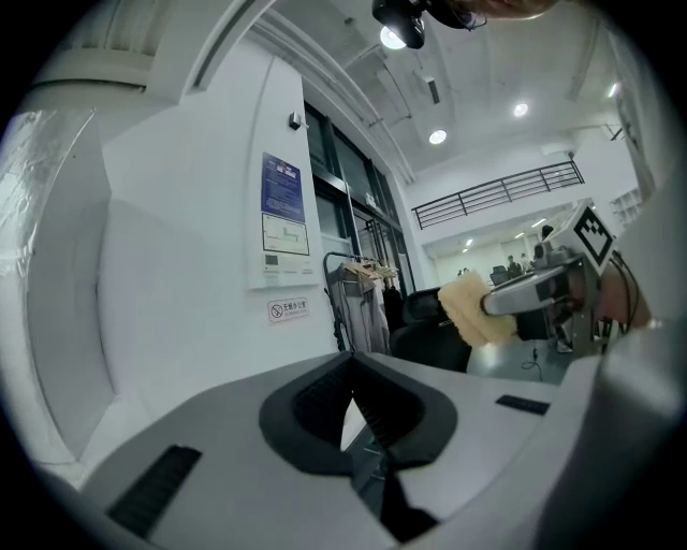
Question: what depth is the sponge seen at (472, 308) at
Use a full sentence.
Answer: In this image, the depth of the sponge seen at (472, 308) is roughly 0.16 m.

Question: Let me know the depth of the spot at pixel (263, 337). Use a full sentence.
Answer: The distance from the camera to the spot at pixel (263, 337) is 0.67 m.

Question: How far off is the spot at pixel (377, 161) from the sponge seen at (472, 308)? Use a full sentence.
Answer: From the sponge seen at (472, 308) to the spot at pixel (377, 161) it is 4.96 m.

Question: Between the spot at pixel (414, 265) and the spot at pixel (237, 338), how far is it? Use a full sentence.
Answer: The estimated distance from the spot at pixel (414, 265) to the spot at pixel (237, 338) is 4.36 m.

